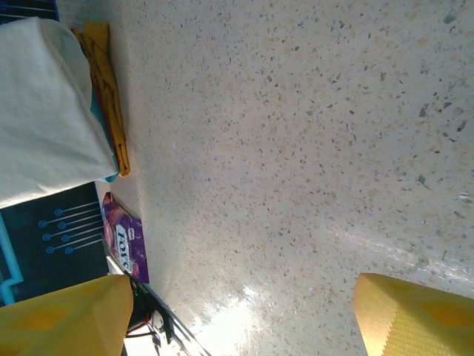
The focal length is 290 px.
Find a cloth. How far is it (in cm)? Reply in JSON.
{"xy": [55, 150], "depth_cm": 36.0}
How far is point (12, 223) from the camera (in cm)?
66.7
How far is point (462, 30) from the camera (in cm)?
11.1
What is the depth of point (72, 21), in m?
0.53
